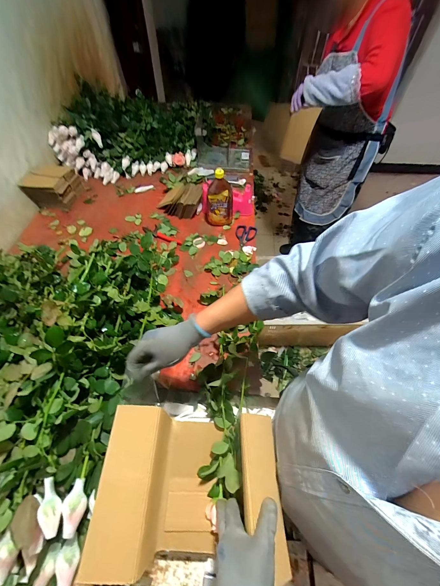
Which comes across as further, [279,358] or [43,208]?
[279,358]

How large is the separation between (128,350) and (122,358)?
0.023 meters

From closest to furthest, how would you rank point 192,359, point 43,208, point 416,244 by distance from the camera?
point 416,244 → point 192,359 → point 43,208

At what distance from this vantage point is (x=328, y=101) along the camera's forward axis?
110.2 cm

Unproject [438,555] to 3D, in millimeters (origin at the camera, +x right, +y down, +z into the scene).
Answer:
(130, 158, 141)

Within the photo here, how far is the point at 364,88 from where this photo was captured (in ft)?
3.271

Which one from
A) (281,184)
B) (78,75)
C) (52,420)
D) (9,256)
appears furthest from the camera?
(281,184)

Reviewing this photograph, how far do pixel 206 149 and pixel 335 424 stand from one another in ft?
4.625

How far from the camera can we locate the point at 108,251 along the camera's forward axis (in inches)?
35.26

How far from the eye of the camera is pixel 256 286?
405 mm

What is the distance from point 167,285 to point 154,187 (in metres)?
0.609

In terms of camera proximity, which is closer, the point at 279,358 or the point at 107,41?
the point at 279,358

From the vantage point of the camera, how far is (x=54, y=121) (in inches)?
45.37

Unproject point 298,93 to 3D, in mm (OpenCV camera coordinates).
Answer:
(322, -821, 1060)

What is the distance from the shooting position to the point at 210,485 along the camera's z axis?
0.467 m

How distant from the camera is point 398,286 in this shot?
0.214m

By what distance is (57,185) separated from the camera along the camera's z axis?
97.8 centimetres

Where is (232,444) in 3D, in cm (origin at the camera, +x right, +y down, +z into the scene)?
(2.4, 31.0, 48.4)

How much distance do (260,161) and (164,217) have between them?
1176 millimetres

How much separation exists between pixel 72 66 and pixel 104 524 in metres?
1.828

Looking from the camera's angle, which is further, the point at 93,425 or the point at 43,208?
the point at 43,208

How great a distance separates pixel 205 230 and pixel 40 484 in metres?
0.856

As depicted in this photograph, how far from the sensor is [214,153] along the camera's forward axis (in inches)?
52.60
